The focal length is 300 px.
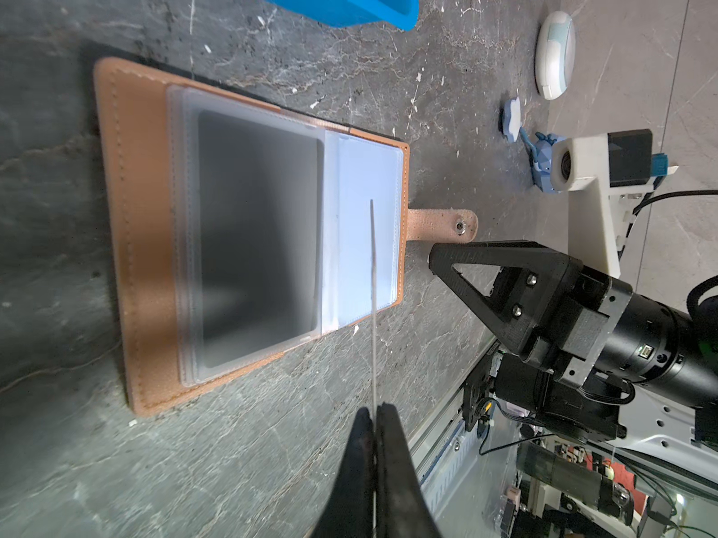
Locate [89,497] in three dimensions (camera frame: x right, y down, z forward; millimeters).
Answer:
(-86, 68, 105)

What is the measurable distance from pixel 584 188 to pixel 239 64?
0.205 meters

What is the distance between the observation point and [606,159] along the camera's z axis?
0.561 ft

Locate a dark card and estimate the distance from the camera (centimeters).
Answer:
(255, 242), 12.3 centimeters

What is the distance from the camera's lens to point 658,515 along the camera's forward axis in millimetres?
598

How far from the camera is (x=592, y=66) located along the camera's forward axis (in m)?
0.531

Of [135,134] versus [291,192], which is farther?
[291,192]

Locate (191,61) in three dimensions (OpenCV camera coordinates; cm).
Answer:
(-5.7, -6.7, 10.4)

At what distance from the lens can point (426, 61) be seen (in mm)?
209

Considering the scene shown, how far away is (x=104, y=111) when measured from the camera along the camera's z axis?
8.5 centimetres

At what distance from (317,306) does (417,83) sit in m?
0.161

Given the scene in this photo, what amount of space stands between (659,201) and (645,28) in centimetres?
28.3

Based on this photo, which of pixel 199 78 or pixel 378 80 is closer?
pixel 199 78

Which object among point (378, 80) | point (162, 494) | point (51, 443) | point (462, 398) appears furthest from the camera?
point (462, 398)

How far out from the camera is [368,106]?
172 millimetres

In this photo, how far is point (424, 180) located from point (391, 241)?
0.225 feet

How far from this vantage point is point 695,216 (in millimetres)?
480

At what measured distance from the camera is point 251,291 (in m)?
0.125
